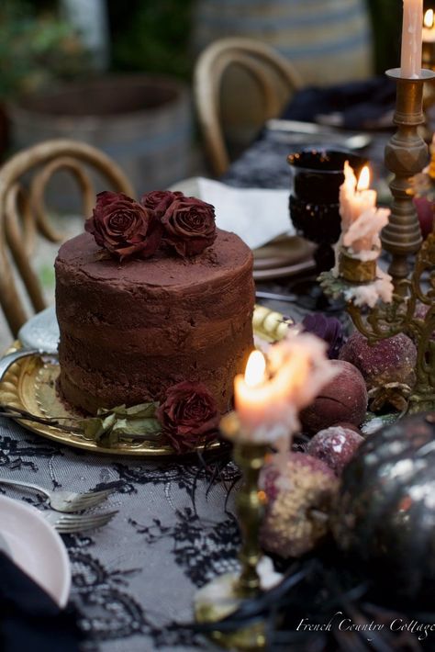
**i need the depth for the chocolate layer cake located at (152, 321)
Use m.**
1.05 metres

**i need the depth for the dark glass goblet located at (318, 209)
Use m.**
1.25 metres

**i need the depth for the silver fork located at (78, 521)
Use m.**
0.99 metres

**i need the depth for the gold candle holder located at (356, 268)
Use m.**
1.00 metres

